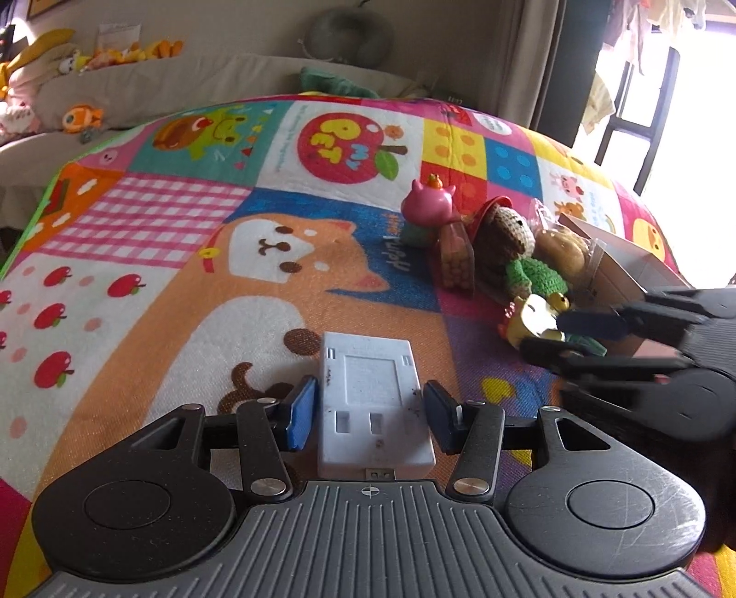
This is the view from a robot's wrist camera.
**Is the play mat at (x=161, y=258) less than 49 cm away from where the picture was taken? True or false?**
True

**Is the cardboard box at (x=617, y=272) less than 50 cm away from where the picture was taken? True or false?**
True

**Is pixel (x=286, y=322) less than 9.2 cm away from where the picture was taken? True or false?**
False

